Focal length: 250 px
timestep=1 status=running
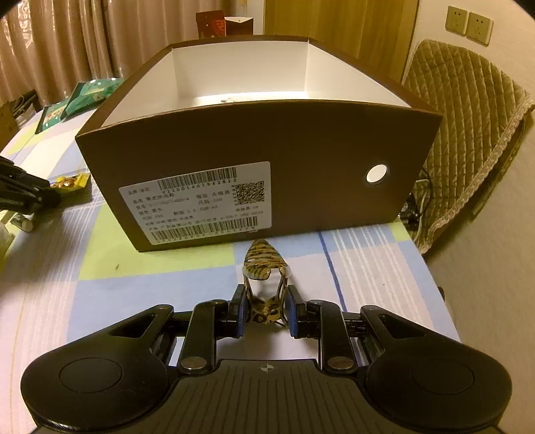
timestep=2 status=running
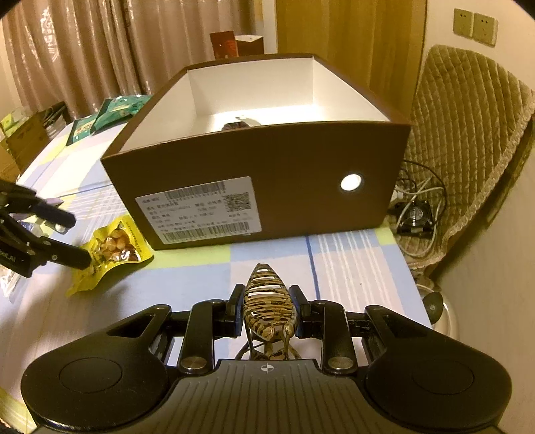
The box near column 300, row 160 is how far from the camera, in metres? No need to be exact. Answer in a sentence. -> Its depth is about 0.18 m.
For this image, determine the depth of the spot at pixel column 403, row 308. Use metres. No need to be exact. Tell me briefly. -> 0.18 m from the camera.
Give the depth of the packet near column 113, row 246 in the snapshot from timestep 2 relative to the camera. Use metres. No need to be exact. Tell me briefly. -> Around 0.23 m.
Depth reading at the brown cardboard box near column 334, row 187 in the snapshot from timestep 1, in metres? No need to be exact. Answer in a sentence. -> It's 0.17 m away.
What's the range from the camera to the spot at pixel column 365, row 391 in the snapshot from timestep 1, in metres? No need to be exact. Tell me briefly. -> Somewhere near 0.05 m.
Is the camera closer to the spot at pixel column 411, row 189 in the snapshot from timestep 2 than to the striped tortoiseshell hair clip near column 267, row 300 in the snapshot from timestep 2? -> no
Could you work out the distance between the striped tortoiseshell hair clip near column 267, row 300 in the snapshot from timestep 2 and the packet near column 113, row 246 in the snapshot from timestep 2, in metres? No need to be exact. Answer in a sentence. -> I'd say 0.20 m.
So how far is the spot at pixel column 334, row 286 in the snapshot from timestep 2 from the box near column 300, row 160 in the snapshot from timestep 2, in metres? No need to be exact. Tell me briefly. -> Close to 0.11 m.
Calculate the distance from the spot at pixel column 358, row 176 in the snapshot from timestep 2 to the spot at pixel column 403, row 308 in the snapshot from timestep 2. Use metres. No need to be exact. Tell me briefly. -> ~0.12 m
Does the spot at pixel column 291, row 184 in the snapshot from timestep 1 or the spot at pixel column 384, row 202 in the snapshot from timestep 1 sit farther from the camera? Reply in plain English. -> The spot at pixel column 384, row 202 in the snapshot from timestep 1, I'd say.
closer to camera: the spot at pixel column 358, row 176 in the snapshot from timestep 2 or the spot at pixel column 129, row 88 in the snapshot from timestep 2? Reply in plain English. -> Going with the spot at pixel column 358, row 176 in the snapshot from timestep 2.
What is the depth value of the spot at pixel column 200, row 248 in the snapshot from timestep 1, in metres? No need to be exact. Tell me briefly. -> About 0.20 m.
